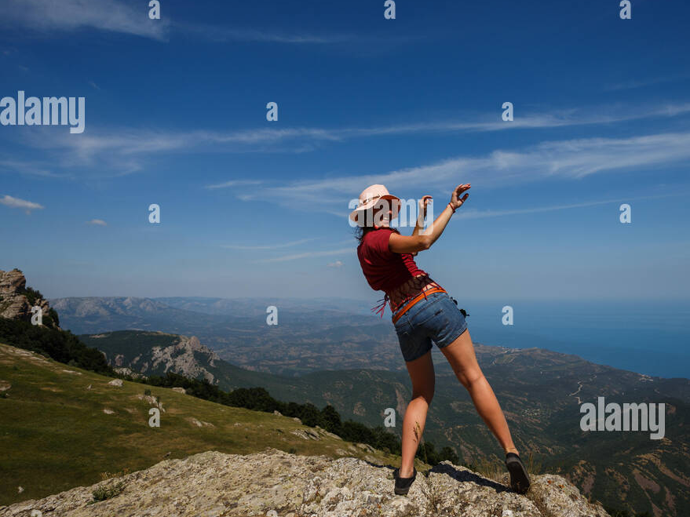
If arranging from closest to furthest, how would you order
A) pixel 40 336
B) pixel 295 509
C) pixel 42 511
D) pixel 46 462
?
pixel 295 509, pixel 42 511, pixel 46 462, pixel 40 336

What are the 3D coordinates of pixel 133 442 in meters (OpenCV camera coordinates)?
(-14.72, 13.25, 29.55)

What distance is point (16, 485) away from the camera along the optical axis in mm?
22065

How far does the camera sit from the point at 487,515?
4.60 metres

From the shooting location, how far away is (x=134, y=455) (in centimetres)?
2689

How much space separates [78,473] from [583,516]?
28.1 meters

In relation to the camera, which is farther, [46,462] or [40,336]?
[40,336]

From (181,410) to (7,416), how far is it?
1475 centimetres

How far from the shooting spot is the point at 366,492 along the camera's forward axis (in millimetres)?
5206

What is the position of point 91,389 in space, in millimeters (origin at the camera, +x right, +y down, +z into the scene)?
(-25476, 13575, 42989)

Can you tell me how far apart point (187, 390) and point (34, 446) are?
42.8 metres

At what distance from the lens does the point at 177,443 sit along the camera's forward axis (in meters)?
30.0

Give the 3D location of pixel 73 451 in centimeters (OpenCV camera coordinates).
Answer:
(-1690, 1239, 2683)

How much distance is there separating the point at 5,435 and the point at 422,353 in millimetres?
33191

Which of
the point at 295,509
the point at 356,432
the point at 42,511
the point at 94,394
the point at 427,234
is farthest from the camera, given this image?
the point at 356,432

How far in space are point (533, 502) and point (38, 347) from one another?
3549 inches

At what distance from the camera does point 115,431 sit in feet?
102

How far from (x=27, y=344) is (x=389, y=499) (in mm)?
89204

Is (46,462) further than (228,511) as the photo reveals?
Yes

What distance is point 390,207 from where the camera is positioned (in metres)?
5.09

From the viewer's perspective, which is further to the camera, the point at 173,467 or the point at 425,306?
the point at 173,467

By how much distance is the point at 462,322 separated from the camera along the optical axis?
4920 mm

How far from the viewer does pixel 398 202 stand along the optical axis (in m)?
5.13
